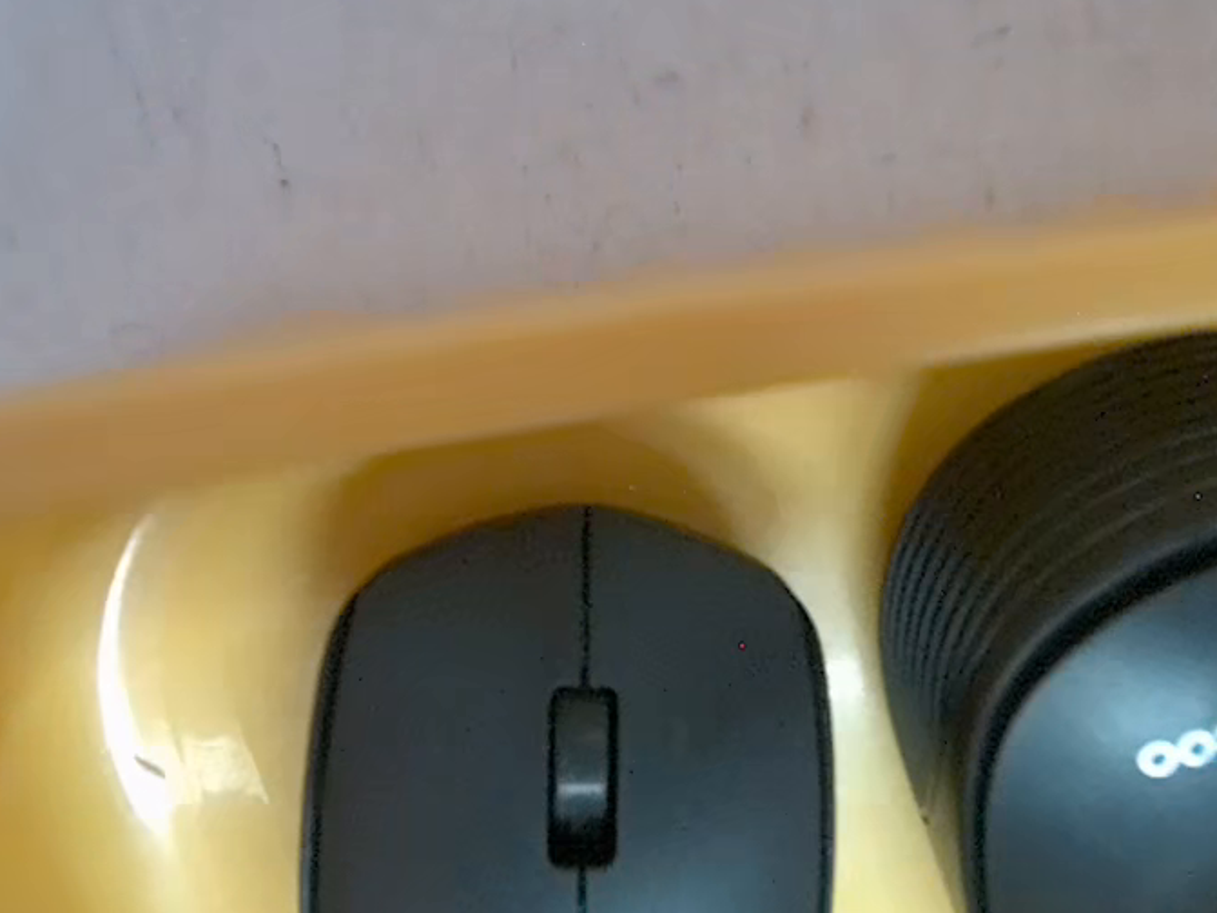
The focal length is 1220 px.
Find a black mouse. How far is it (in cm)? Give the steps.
Position in the image: (566, 904)
Edges: (300, 903), (831, 903)
Apparent span = 831 - 300 = 531 px
Physical span ≈ 5.6 cm
Distance = focal length * physical span / apparent span = 1220 * 5.6 / 531 = 12.9 cm
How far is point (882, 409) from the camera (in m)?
0.138
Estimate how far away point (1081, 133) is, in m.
0.130
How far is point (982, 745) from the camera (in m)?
0.126
